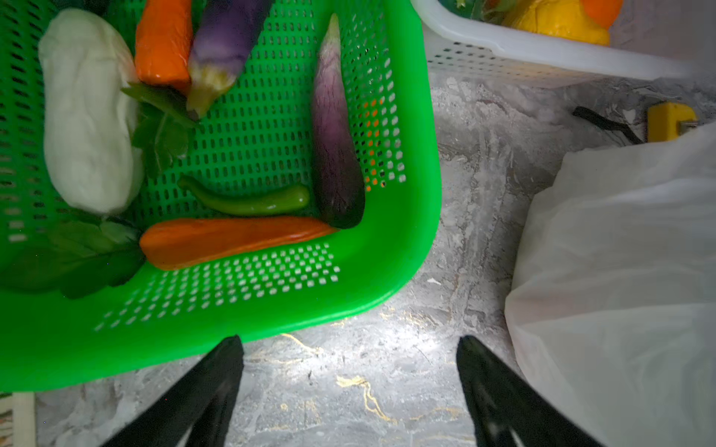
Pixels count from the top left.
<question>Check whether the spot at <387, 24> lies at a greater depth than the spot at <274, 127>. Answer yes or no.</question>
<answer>no</answer>
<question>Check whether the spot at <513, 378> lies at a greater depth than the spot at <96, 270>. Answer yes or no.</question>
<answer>no</answer>
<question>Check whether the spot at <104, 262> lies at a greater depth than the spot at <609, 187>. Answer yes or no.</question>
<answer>no</answer>
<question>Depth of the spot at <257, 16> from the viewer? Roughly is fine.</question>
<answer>From the viewpoint of this photo, the spot at <257, 16> is 20 cm away.</answer>
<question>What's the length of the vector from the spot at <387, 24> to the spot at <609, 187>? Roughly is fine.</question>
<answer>The segment joining the spot at <387, 24> and the spot at <609, 187> has a length of 22 cm.</answer>
